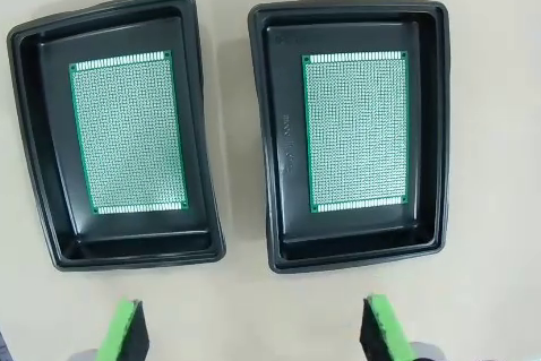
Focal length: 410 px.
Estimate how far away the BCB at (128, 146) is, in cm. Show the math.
Real span ≈ 12.0 cm
Edges: (119, 56), (136, 212)
Span in pixels = √((136 - 119)² + (212 - 56)²) = 157 px
Distance from the camera = focal length × real span / span in pixels = 410 × 12.0 / 157 = 31.3 cm
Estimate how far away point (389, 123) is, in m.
0.296
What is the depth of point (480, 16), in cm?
27.1
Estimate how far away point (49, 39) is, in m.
0.266
